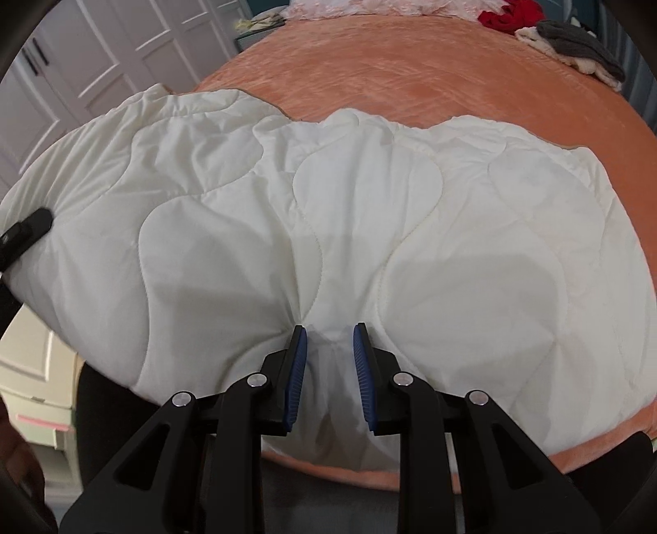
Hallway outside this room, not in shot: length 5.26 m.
- Of the two, the point at 483,332 and the point at 237,244, which is closest to the camera? Reply in plain English.
- In this photo, of the point at 483,332 and the point at 237,244, the one closer to the camera is the point at 483,332.
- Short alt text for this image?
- Gripper over white quilted fabric on orange surface
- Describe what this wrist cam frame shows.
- A black two-finger gripper is in front of a white quilted fabric piece lying on an orange-covered surface, with more folded or piled cloth at the far end and white panelled doors at the upper left.
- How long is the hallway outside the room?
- 5.26 m
- In this picture, how far from the camera is the white quilt near 370,230? Reply in plain English.
- The distance from the camera to the white quilt near 370,230 is 0.136 m.
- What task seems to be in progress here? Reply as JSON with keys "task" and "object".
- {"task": "handling or folding fabric", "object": "white quilted cloth"}
- distance from camera to the point at 400,132? Reply in plain English.
- The camera sees the point at 400,132 at a depth of 0.183 m.
